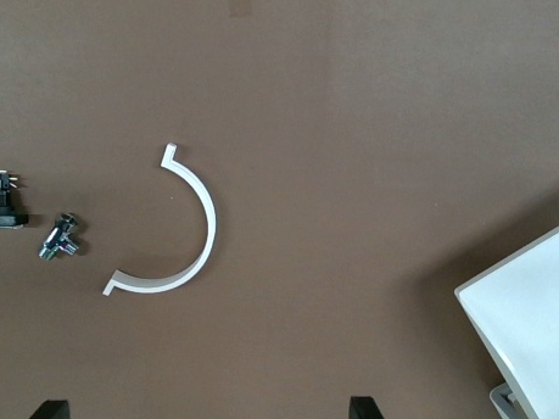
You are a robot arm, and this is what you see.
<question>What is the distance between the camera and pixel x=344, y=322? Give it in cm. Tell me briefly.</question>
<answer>Relative to the camera, pixel x=344, y=322 sits at a depth of 59.7 centimeters.</answer>
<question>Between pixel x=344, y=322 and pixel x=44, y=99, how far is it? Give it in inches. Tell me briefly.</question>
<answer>A string stretched from pixel x=44, y=99 to pixel x=344, y=322 would measure 17.4 inches.</answer>
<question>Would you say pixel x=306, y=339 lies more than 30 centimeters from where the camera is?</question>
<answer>Yes</answer>
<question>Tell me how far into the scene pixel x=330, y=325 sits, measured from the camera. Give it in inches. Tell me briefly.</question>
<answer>Pixel x=330, y=325 is at a depth of 23.5 inches.</answer>
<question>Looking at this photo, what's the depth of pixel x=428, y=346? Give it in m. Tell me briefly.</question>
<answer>From the lens, pixel x=428, y=346 is about 0.612 meters away.</answer>
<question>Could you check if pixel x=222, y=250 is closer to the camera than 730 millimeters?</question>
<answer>Yes</answer>
